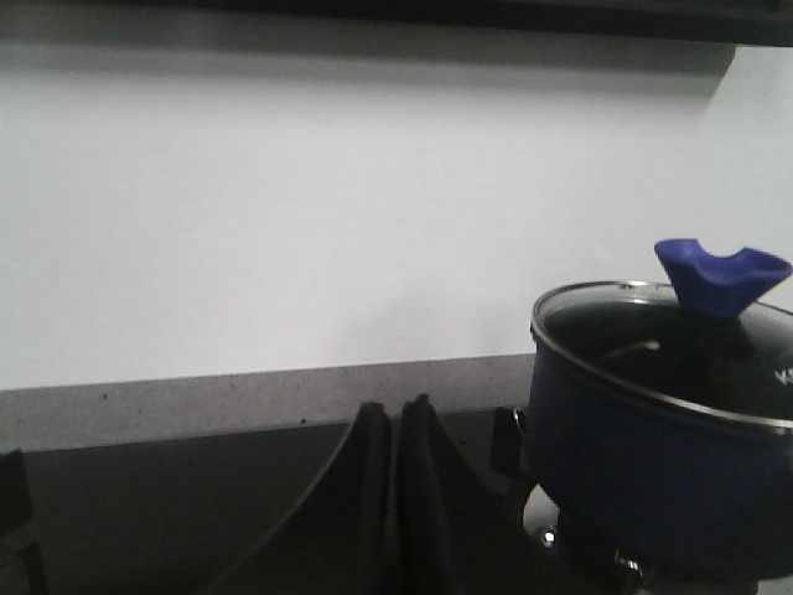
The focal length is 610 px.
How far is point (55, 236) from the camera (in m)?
0.468
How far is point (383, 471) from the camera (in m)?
0.080
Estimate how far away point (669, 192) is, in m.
0.598
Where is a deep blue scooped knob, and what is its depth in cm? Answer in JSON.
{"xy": [714, 285], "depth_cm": 28.5}
